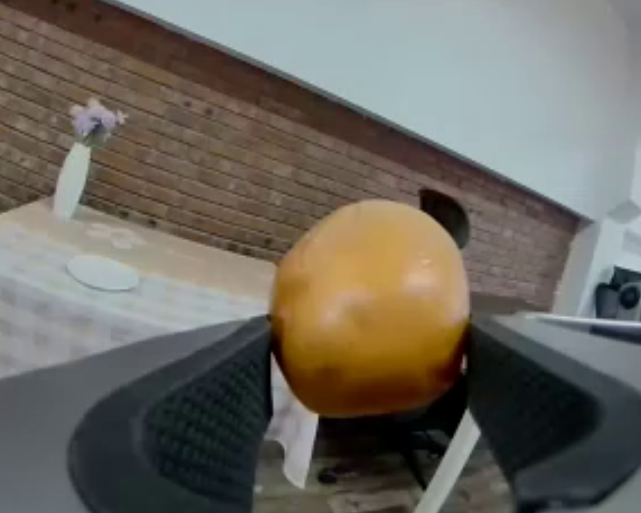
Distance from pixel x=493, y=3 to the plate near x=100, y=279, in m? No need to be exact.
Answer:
I get 1.97 m.
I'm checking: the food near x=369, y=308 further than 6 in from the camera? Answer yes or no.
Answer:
no
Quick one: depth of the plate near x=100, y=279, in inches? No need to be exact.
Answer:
It's about 27 in away.
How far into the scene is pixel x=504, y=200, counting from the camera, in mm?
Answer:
1814 mm from the camera.
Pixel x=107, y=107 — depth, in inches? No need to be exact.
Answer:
43 in from the camera.
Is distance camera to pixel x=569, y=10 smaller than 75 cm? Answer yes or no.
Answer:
no
